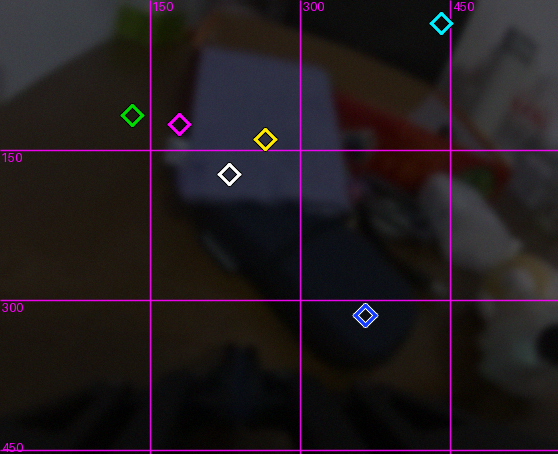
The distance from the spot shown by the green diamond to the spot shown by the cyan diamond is 47 cm.
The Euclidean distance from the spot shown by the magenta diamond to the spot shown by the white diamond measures 14 cm.
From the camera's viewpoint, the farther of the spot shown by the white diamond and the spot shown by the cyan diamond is the spot shown by the cyan diamond.
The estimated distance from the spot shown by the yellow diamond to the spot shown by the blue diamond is 12 cm.
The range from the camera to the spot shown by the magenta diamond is 31 cm.
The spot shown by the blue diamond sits 18 cm from the camera.
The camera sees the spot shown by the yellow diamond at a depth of 23 cm.
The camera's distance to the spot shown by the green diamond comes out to 30 cm.
